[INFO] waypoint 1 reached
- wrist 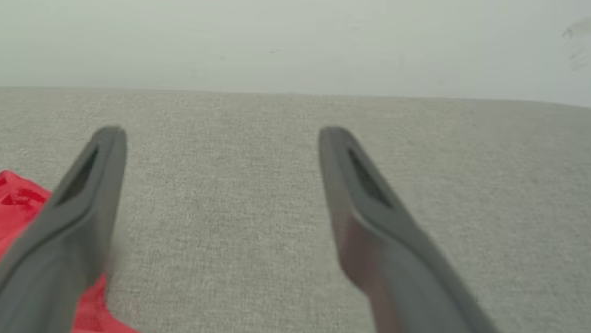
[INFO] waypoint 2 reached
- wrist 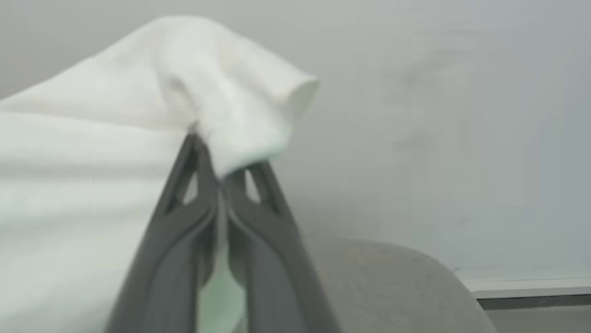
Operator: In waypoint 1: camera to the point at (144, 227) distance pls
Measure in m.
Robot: 0.315 m
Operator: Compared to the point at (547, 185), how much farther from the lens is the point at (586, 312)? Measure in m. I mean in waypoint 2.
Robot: 0.199 m
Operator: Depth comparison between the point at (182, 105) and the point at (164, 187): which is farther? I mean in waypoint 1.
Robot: the point at (182, 105)
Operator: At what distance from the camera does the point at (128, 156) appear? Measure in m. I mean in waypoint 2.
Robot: 0.139 m
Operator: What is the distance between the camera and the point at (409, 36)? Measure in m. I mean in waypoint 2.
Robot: 0.494 m
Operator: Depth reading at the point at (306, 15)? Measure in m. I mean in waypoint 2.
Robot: 0.455 m
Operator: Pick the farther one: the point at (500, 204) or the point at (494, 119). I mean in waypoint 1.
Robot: the point at (494, 119)
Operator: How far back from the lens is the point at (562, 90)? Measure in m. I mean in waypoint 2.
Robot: 0.584 m
